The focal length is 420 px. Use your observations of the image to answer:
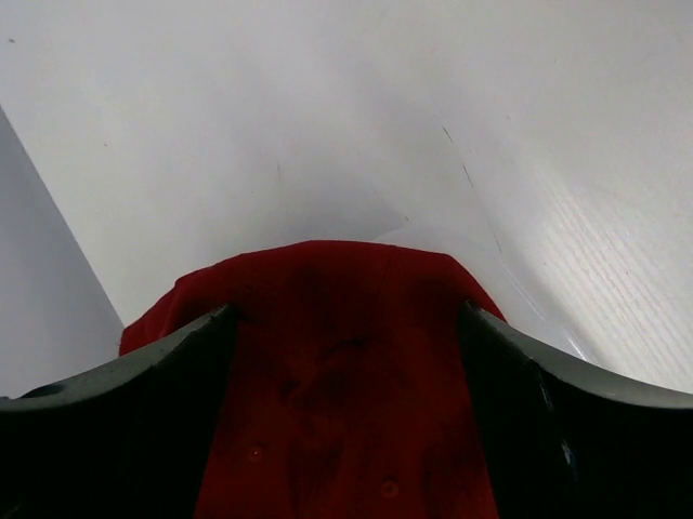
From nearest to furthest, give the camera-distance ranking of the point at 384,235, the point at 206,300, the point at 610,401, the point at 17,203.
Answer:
the point at 610,401, the point at 206,300, the point at 384,235, the point at 17,203

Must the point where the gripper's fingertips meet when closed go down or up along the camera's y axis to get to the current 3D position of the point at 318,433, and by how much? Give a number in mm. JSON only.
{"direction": "down", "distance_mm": 54}

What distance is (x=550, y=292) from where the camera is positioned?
25.2cm

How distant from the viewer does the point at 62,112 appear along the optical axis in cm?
37.2

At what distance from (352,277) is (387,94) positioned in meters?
0.16

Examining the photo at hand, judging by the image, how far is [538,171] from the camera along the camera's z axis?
0.799 feet

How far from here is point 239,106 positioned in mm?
307

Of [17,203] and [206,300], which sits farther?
[17,203]

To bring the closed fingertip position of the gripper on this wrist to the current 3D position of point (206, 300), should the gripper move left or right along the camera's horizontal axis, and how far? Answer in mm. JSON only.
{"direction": "left", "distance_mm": 51}

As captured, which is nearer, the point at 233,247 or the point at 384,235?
the point at 384,235

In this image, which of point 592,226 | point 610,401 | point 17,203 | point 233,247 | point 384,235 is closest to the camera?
point 610,401

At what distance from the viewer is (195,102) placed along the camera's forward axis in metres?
0.32

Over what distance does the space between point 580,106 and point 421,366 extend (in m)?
0.17

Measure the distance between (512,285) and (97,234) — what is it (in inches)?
13.87

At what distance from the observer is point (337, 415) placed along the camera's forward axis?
0.579ft

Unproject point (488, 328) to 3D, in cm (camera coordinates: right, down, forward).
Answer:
(3.9, 1.8, 11.8)

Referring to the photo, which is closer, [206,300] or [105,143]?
[206,300]

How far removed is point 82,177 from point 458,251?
334 millimetres

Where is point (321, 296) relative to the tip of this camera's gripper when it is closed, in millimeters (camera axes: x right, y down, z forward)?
(-9, -5, 10)

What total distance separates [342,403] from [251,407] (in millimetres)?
37

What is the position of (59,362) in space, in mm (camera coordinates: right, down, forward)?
(-259, 89, 372)

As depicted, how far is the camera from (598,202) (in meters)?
0.23

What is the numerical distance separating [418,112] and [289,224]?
0.384 ft

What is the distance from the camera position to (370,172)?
0.28 metres

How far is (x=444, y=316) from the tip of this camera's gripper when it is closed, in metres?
0.04

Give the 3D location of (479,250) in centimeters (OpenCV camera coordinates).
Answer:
(8.0, -0.8, 26.2)

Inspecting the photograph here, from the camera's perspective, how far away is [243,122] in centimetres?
30.8
